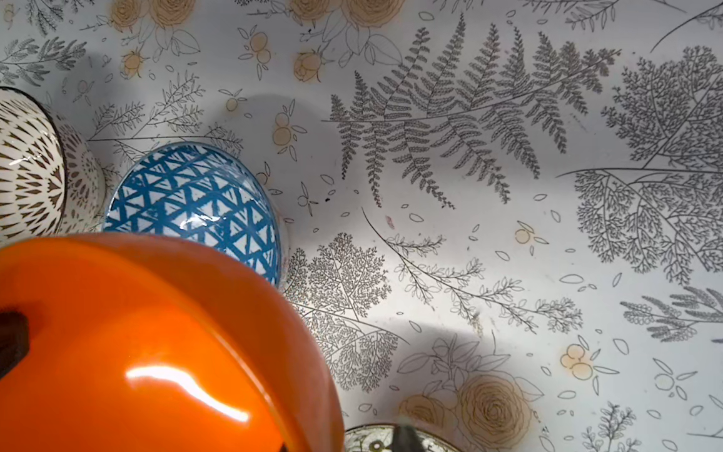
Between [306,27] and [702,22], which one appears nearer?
[702,22]

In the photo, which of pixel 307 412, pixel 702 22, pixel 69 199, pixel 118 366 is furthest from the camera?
pixel 69 199

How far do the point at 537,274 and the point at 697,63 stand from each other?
0.407 feet

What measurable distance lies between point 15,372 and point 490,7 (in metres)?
0.259

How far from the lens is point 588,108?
225 mm

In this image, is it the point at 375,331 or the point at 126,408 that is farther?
the point at 375,331

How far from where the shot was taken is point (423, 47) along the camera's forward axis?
246 millimetres

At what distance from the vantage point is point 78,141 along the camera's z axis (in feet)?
0.855

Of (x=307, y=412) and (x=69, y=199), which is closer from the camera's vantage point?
(x=307, y=412)

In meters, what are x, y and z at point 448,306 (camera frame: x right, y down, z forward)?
(0.050, 0.043, 0.246)

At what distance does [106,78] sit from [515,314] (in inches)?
12.64

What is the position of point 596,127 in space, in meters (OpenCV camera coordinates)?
(0.123, -0.049, 0.224)

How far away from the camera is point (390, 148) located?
25.2 centimetres

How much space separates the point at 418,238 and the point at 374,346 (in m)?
0.067

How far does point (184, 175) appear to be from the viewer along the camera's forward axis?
0.230 meters

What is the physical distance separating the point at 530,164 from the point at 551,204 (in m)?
0.023

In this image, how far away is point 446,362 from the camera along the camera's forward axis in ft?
0.809

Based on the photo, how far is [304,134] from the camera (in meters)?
0.266

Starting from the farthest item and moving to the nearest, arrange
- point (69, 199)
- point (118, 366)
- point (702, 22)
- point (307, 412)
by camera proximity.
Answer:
1. point (69, 199)
2. point (702, 22)
3. point (118, 366)
4. point (307, 412)

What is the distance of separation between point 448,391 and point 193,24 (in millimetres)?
278

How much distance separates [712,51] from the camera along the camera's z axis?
0.210 m

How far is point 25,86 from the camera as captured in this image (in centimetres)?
32.6

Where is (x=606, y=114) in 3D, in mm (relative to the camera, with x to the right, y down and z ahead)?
(127, -55, 223)
